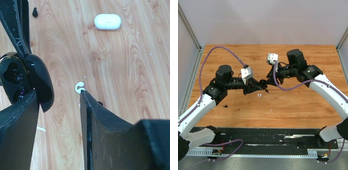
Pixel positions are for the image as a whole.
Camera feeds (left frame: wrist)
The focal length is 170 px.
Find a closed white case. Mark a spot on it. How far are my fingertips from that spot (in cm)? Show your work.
Where the fingertips would meet: pixel (57, 94), depth ≈ 14.9 cm
Closed white case: pixel (107, 21), depth ≈ 42.7 cm
Forward = object depth - fingertip depth = 42.7 - 14.9 = 27.8 cm
Right of the fingertips ≈ 11.3 cm
Down from the fingertips ≈ -15.1 cm
Straight-line distance = √(forward² + right² + down²) = √(27.8² + 11.3² + (-15.1)²) = 33.6 cm
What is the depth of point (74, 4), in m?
0.47
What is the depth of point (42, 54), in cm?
43.6
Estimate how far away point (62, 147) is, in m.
0.38
